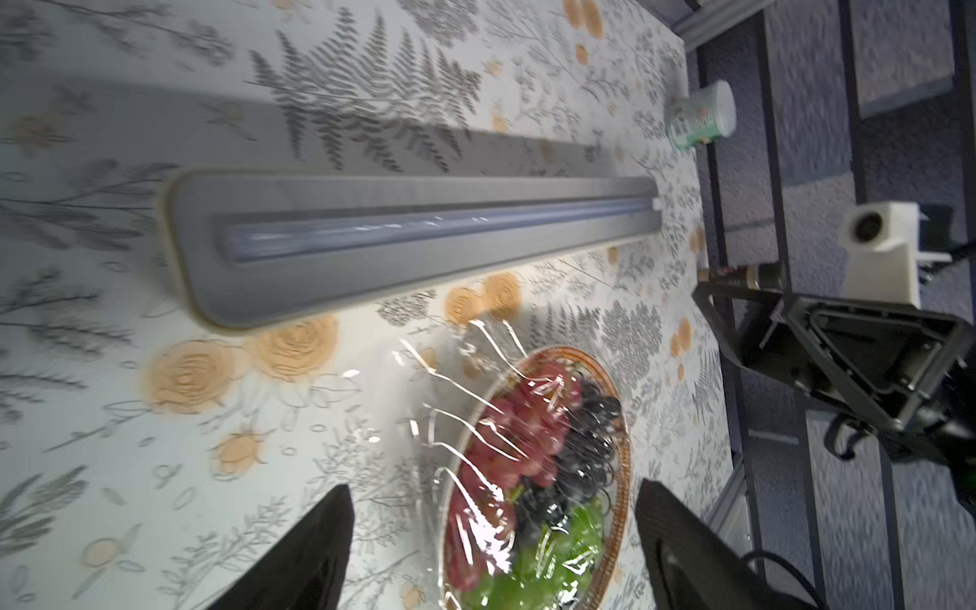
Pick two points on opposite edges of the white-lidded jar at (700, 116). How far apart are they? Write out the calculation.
True size ~ 6.7 cm
Edges: (692, 93), (709, 141)
Size in the image = sqrt((709 - 692)**2 + (141 - 93)**2) = 51 px
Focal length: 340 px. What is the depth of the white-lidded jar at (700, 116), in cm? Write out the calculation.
Depth = focal length * true size / size in the image = 340 * 6.7 / 51 = 44.7 cm
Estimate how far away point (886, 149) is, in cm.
46.3
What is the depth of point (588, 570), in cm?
25.1
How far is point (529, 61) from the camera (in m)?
0.307
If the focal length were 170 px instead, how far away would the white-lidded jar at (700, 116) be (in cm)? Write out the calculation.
Depth = focal length * true size / size in the image = 170 * 6.7 / 51 = 22.3 cm
